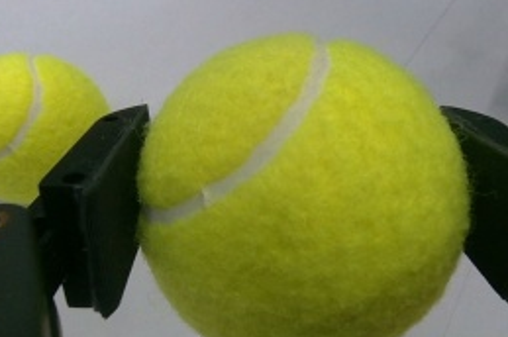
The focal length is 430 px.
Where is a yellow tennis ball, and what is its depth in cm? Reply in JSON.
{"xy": [303, 173], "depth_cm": 7.2}
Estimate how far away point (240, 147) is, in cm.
7.5
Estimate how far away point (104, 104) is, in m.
0.190
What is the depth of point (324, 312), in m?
0.074
